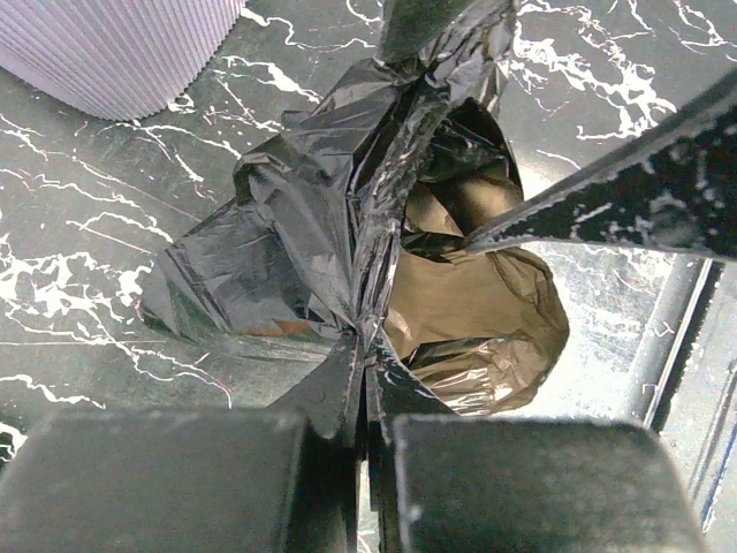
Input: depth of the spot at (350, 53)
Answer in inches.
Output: It's 14.0 inches away.
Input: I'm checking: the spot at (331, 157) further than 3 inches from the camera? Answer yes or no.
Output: yes
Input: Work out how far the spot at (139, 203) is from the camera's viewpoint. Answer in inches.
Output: It's 13.0 inches away.
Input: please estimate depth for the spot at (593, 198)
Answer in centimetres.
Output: That's 7.6 centimetres.
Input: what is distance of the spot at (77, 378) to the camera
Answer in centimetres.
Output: Looks like 31.7 centimetres.
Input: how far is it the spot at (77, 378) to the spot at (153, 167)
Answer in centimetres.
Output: Best guess: 16.2 centimetres.
